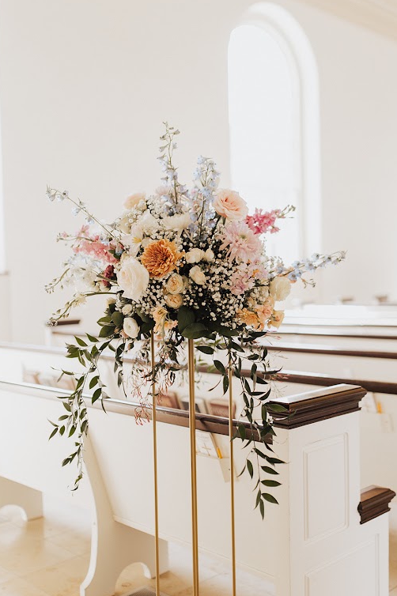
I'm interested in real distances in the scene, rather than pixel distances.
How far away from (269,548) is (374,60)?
27.6 ft

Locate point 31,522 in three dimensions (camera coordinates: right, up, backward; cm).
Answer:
(-91, -122, -380)

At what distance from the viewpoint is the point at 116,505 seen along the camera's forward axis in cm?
279

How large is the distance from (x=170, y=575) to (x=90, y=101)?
4.59 m

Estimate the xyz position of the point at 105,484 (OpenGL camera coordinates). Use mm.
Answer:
(-371, -744, -2810)

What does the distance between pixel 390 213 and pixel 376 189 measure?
18.1 inches

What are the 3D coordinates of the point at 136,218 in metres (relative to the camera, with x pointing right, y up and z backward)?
(-0.16, 0.20, -1.77)

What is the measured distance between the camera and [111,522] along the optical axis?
9.28ft

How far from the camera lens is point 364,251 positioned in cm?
912

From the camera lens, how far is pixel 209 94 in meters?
7.36

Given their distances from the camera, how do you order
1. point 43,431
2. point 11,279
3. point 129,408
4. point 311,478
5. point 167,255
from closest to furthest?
1. point 167,255
2. point 311,478
3. point 129,408
4. point 43,431
5. point 11,279

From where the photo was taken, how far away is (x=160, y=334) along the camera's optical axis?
172cm

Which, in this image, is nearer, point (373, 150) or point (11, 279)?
point (11, 279)

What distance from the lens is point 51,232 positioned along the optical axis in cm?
614

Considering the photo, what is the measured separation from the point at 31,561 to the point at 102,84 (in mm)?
4549

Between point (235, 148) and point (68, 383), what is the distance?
15.6 feet

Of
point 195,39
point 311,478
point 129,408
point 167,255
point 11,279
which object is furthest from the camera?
point 195,39

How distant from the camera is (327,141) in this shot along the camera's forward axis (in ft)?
28.3

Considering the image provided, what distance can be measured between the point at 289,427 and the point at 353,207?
740 centimetres

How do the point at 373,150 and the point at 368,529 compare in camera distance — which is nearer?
the point at 368,529

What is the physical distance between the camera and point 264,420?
5.69 feet

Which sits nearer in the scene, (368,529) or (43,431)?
(368,529)

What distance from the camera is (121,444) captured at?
8.75 feet
